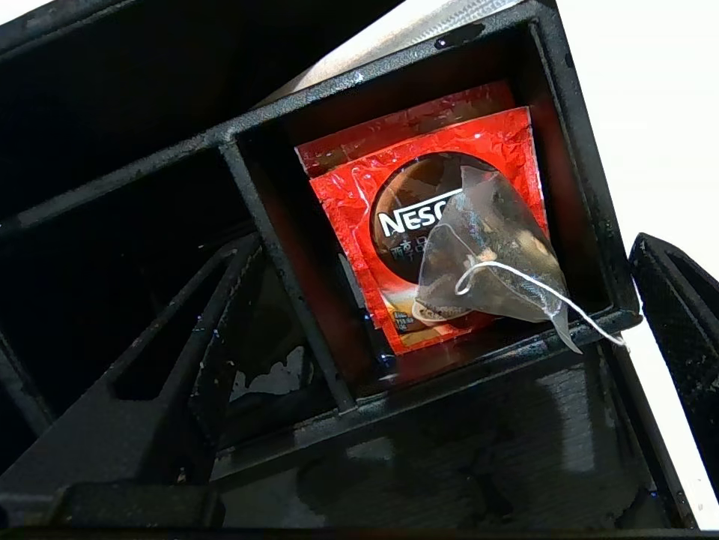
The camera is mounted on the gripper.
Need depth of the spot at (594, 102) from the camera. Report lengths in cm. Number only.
18.4
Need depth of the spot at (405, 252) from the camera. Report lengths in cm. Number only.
15.1
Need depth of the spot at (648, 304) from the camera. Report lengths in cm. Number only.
10.7
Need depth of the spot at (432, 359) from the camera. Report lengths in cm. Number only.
14.8
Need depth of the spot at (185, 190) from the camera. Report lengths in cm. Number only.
13.7
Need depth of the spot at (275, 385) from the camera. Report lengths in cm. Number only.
18.9
